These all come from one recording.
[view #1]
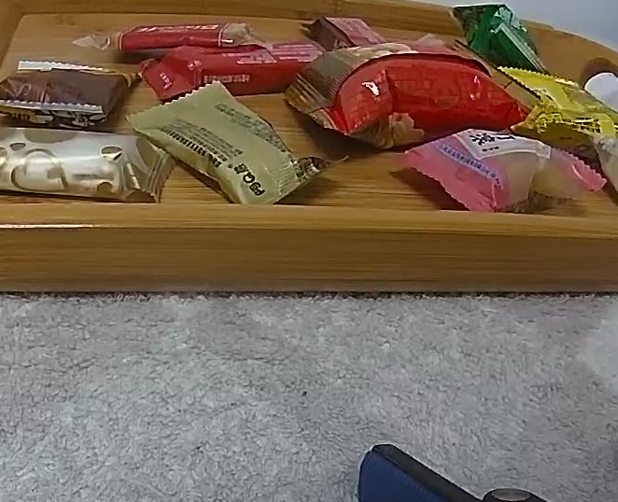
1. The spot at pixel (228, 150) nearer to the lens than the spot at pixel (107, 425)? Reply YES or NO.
NO
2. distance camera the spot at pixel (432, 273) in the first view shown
It's roughly 8.0 inches from the lens.
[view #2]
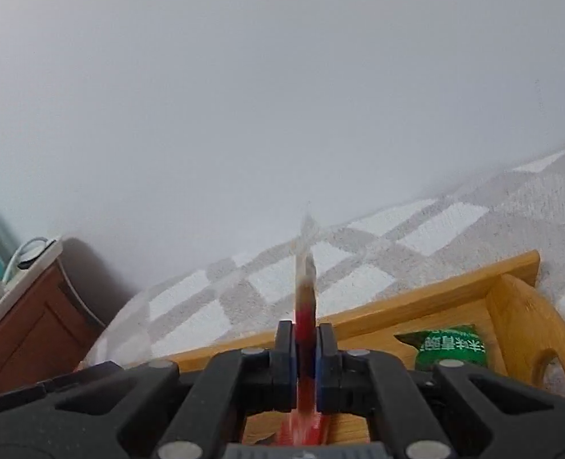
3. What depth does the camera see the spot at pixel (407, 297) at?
The depth is 10.6 inches.
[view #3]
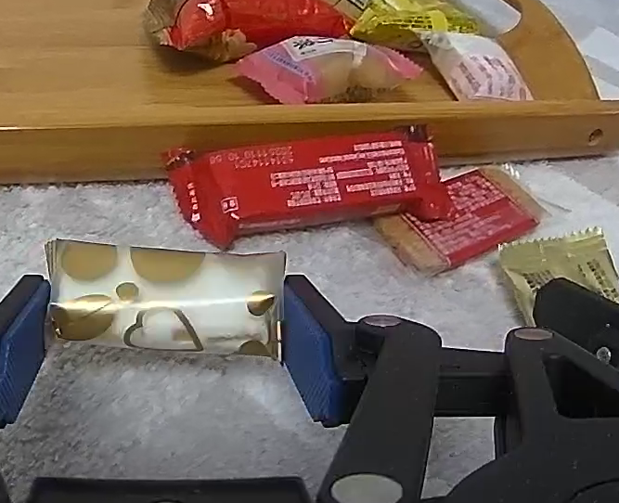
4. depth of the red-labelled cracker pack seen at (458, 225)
Depth: 9.4 inches.
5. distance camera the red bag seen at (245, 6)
I'd say 10.7 inches.
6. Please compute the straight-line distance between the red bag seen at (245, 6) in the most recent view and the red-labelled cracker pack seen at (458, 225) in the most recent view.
Looks like 4.9 inches.
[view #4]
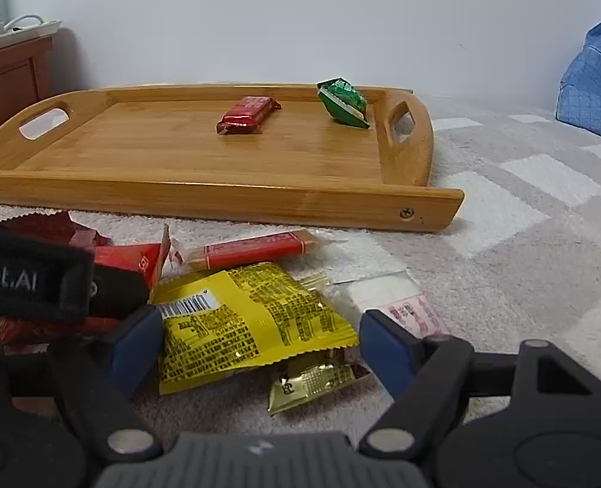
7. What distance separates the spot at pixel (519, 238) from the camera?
I'd estimate 10.0 inches.
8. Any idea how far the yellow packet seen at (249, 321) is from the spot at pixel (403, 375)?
It comes to 2.7 inches.
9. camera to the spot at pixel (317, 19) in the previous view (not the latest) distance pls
Approximately 11.2 inches.
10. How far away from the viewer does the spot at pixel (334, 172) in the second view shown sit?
19.7 inches, roughly.
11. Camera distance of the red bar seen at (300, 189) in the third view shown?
It's about 8.6 inches away.
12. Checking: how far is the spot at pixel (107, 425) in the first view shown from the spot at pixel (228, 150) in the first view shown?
I get 3.9 inches.
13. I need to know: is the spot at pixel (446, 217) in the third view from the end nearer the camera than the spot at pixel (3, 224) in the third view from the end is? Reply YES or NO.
YES
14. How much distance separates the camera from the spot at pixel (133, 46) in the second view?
Its depth is about 18.1 inches.
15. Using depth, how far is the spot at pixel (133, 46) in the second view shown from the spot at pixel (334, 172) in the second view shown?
Roughly 11.4 inches in a straight line.
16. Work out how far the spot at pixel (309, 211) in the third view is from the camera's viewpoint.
I'd say 8.6 inches.
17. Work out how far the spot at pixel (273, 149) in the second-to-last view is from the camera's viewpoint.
About 8.7 inches from the camera.
